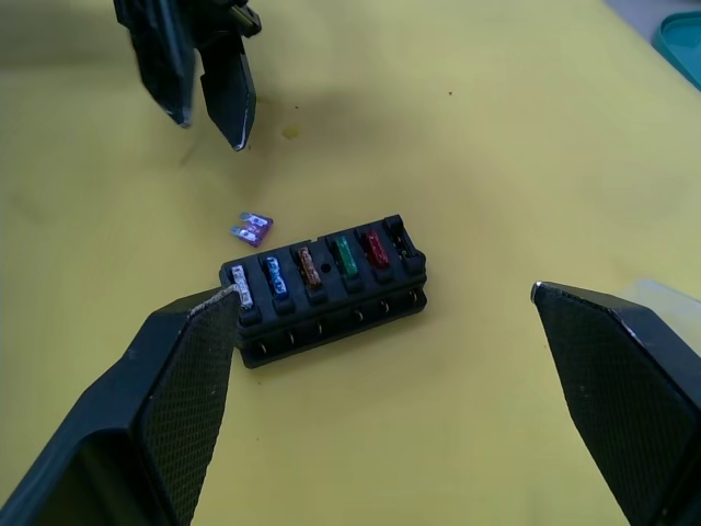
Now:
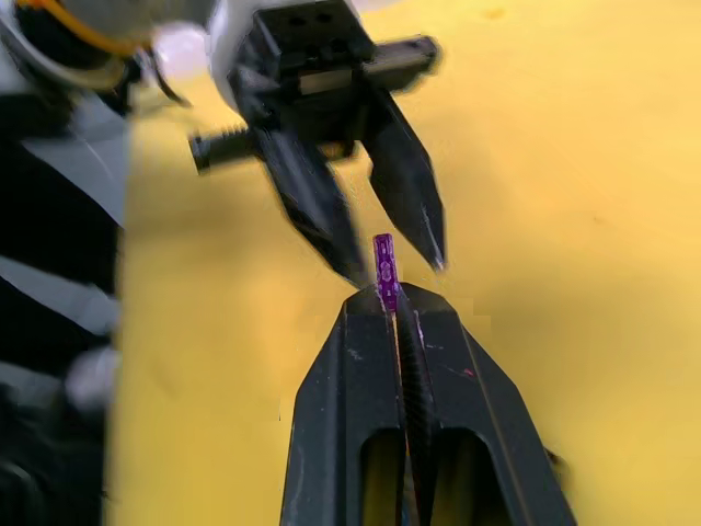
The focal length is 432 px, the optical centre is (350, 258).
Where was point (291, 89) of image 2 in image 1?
out of view
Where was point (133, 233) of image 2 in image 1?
out of view
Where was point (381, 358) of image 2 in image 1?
on the gripper
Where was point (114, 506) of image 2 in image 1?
out of view
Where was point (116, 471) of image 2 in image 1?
out of view
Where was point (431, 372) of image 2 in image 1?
on the gripper
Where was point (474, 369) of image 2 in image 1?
on the gripper
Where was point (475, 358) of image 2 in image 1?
on the gripper
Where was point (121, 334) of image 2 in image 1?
out of view
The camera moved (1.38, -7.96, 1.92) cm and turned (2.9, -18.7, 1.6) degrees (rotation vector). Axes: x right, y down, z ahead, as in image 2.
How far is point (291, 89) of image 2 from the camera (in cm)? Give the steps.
In image 1: out of view, so can't triangulate
Depth by eye ≈ 14.9 cm
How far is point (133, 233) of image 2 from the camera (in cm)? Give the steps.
In image 1: out of view, so can't triangulate
Depth by eye ≈ 31.4 cm
